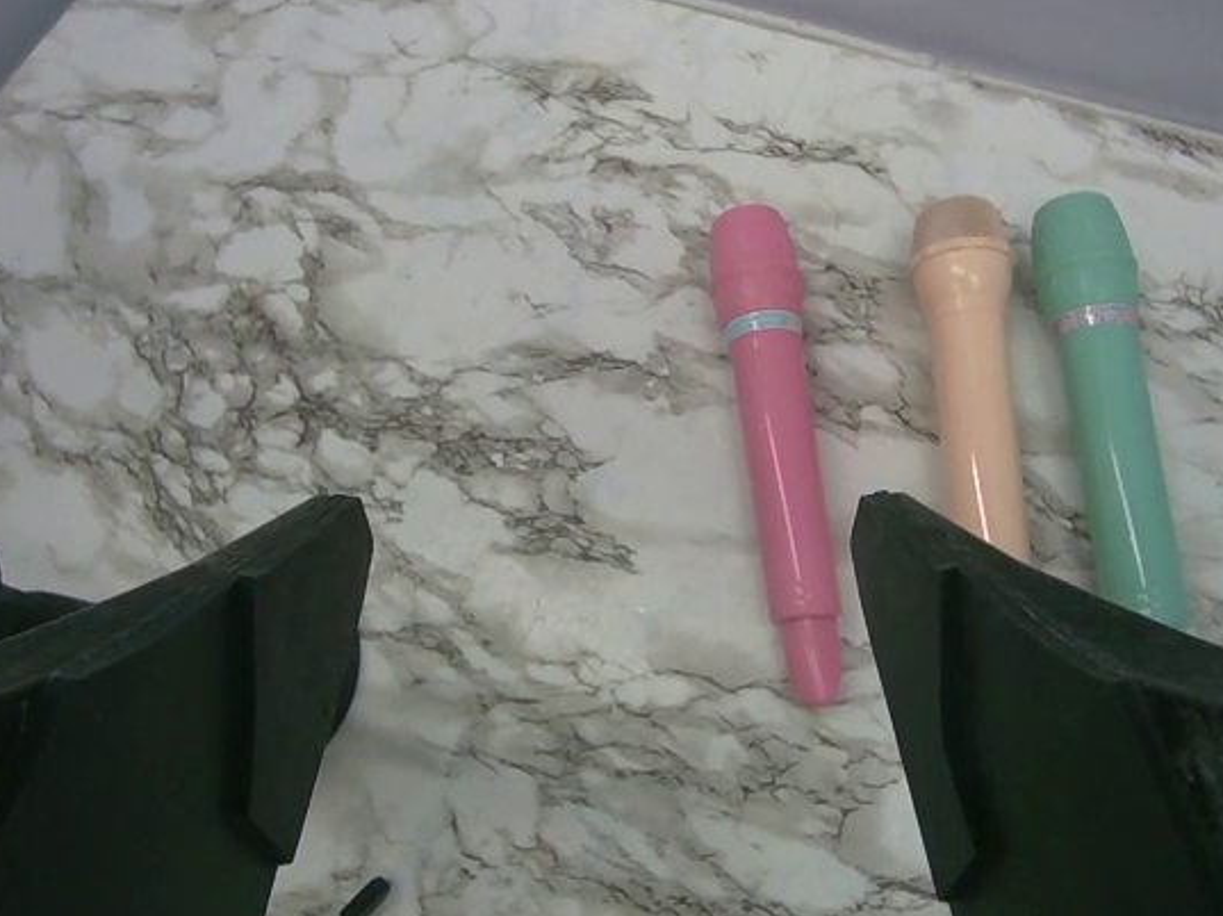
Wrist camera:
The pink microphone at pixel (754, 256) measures 0.032 metres across.
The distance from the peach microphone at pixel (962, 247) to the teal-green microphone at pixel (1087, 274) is 0.057 metres.
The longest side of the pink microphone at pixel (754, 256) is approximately 0.233 metres.
